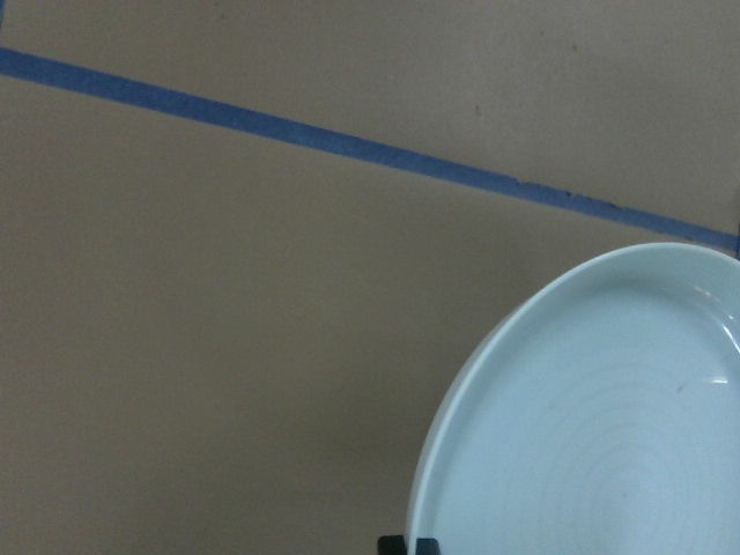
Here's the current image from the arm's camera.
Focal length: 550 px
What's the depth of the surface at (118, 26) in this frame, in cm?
21.1 centimetres
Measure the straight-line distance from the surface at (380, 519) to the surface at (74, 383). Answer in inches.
5.6 inches
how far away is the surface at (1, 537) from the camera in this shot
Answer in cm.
19.7 centimetres
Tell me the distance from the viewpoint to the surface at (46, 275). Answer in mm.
202 millimetres
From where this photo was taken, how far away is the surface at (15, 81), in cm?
19.9 centimetres
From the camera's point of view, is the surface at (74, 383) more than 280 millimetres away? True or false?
False
